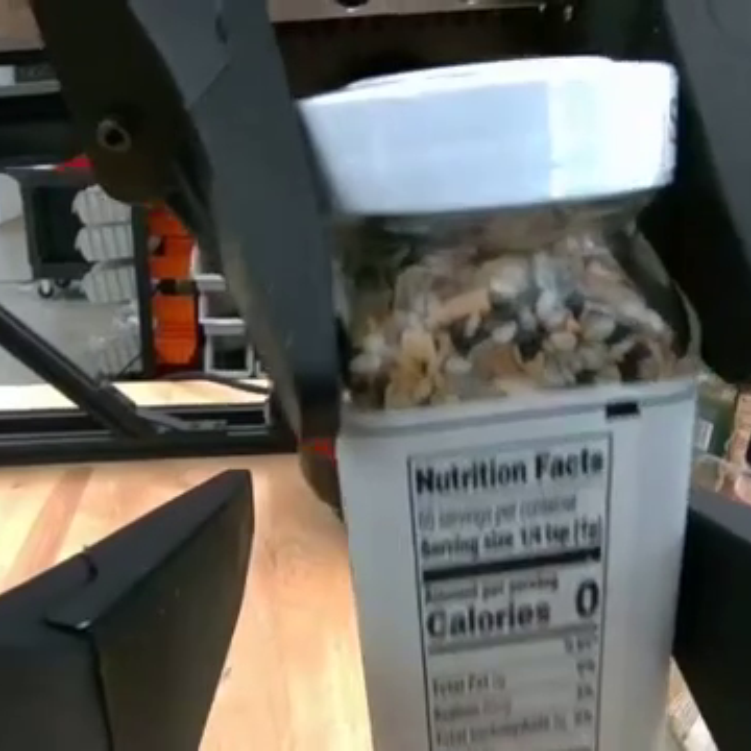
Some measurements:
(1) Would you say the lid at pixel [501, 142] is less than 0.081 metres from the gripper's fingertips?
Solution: Yes.
